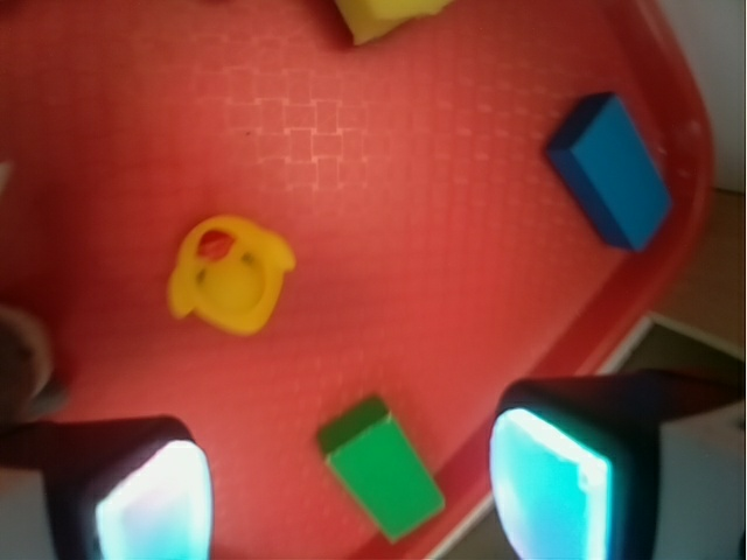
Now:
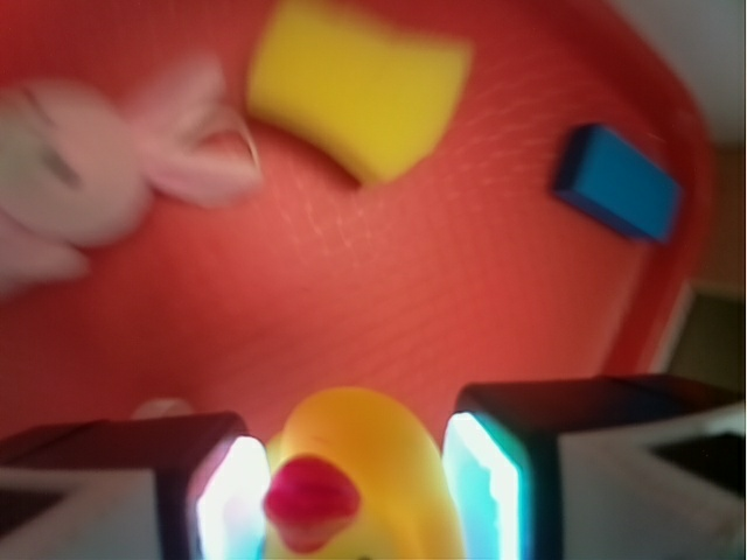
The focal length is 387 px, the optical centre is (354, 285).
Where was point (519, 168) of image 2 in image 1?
[521, 110]
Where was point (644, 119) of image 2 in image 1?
[653, 126]
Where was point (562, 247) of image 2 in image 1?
[536, 218]
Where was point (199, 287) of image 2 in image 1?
[124, 79]
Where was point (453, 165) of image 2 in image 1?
[455, 71]
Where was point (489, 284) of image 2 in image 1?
[451, 223]
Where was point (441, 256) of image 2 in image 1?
[411, 167]
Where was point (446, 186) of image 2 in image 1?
[441, 90]
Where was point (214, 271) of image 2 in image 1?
[148, 66]
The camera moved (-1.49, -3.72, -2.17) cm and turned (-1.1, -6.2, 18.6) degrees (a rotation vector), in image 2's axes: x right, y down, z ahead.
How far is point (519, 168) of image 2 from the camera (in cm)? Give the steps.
Same point in image 1: (521, 110)
Lens distortion: small
With the camera's turn undone = (521, 110) rotated by (1.1, 6.2, -18.6) degrees = (503, 39)
Parallax in y = 39 - 168 = -129 px
Pixels from centre = 39 - 285 = -246 px
Depth = (focal length · move down - pixels from centre · move ahead) / parallax = (387 · (-3.72) - (-246) · (-2.17)) / (-129) = (-1439.64 - 533.82) / (-129) = -1973.46 / (-129) = 15.3 cm
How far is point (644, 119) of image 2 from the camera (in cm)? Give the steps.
Same point in image 1: (653, 126)
Lens distortion: too large to triangulate
Depth ≈ 16.2 cm
